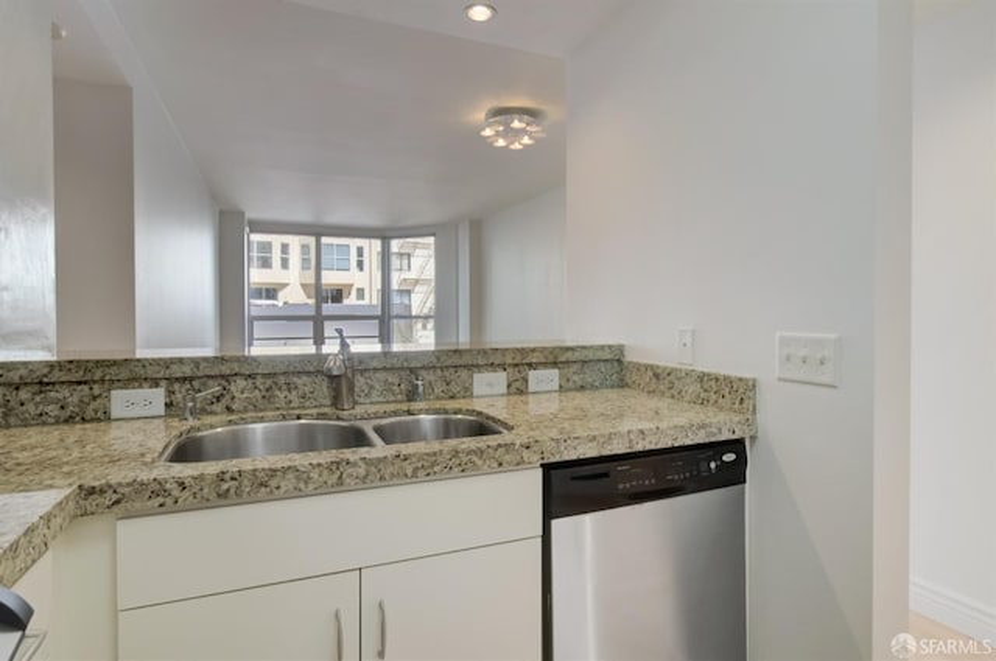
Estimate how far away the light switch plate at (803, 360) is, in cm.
125.2
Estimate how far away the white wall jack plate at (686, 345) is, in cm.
162.0
